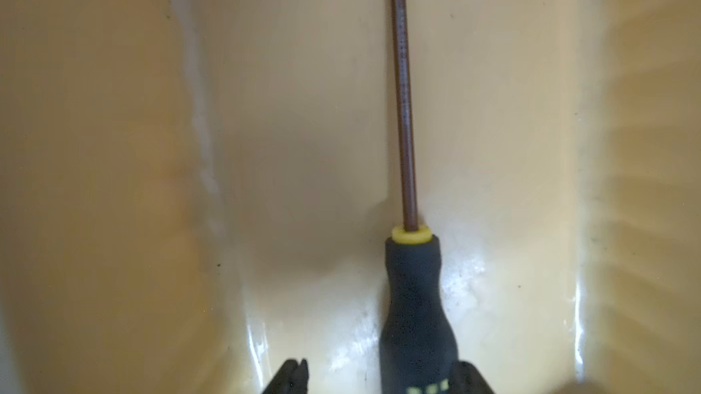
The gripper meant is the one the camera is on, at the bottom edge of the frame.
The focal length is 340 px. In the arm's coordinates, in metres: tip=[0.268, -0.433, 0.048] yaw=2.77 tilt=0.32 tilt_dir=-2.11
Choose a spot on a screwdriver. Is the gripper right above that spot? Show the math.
Screwdriver: pixel (418, 343)
Going straight down, the gripper lands at: (374, 322)
Offset right in the picture ≈ 0.015 m
Offset up in the picture ≈ -0.004 m
Picture right, in the arm's axes = (cos(yaw), sin(yaw)) = (cos(2.77), sin(2.77)) = (-0.932, 0.363)
Picture up, in the arm's axes = (-sin(yaw), cos(yaw)) = (-0.363, -0.932)
Move = offset right × picture right + offset up × picture up = 0.015 × (-0.932, 0.363) + (-0.004) × (-0.363, -0.932) = (-0.013, 0.009) m
Goal = tip + move = (0.268, -0.433) + (-0.013, 0.009) = (0.255, -0.424) m
Length of the move = √((-0.013)² + 0.009²) = 0.016 m
Lined up (within 0.02 m)? 0.016 < 0.02, so yes
